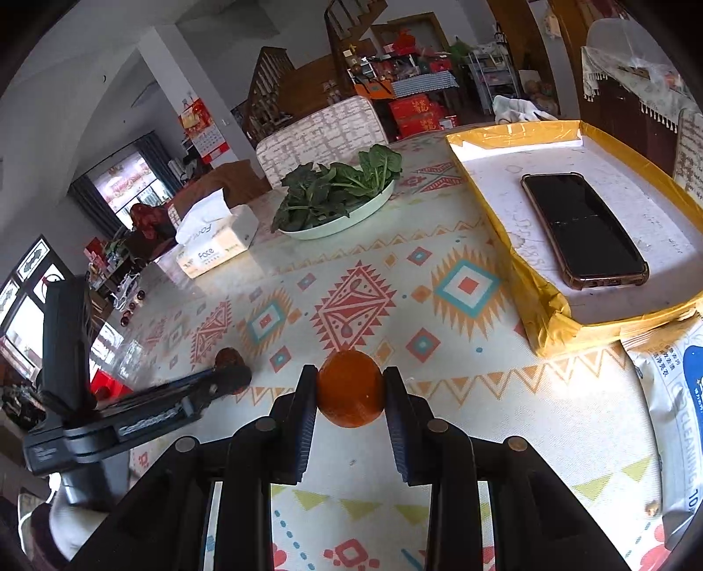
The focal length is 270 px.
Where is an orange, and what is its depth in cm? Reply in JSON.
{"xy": [350, 388], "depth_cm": 10.4}
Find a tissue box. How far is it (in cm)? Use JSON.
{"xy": [217, 250], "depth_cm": 39.2}
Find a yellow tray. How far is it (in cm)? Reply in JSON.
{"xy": [531, 303], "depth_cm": 11.5}
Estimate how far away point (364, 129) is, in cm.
69.2
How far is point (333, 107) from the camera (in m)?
0.662
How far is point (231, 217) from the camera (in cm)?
38.7
